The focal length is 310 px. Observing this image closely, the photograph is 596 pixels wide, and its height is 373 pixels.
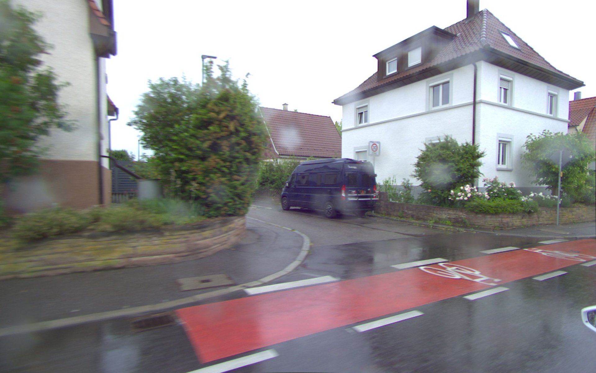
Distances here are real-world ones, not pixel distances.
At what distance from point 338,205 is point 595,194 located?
1591cm

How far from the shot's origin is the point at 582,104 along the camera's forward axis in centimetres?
2804

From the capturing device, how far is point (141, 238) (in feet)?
16.7

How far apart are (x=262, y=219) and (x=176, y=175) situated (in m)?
4.27

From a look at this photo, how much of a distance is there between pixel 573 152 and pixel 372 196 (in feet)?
29.8

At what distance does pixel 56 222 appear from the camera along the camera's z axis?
4.51m

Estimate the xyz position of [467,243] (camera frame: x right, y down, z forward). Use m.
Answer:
(6.30, 1.99, 11.52)

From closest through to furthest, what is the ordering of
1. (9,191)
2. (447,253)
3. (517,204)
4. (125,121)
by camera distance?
1. (9,191)
2. (125,121)
3. (517,204)
4. (447,253)

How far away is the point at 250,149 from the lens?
725cm

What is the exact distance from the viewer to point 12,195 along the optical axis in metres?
5.97

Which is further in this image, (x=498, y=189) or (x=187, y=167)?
(x=498, y=189)

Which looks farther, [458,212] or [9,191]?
[458,212]

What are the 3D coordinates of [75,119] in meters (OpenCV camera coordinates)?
(-4.29, -1.27, 5.84)

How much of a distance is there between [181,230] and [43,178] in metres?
3.32

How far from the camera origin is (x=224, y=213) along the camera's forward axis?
6.94m

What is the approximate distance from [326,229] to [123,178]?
14.9 m

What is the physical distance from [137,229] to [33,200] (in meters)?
2.88

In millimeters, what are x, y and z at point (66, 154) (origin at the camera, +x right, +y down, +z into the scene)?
(-4915, -691, 6436)

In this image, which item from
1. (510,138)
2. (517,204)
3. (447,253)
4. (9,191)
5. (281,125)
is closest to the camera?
(9,191)

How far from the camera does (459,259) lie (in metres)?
11.9

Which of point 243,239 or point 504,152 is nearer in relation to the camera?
point 243,239

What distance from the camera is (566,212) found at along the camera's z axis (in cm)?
1374

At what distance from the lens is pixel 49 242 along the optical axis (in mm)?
4427
